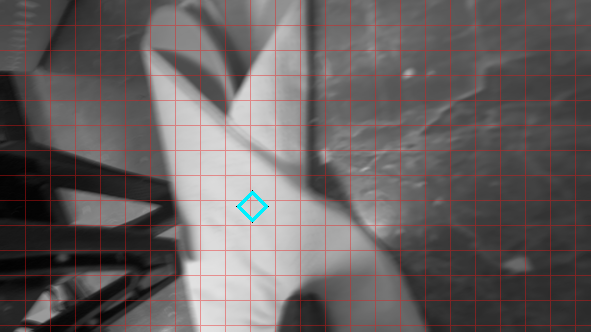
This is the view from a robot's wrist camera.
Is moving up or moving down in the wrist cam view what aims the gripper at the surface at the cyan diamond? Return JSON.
{"answer": "up"}
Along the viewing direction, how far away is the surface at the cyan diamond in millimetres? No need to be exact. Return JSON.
{"answer_mm": 84}
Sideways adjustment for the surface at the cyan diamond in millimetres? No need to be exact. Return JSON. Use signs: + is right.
{"right_mm": -16}
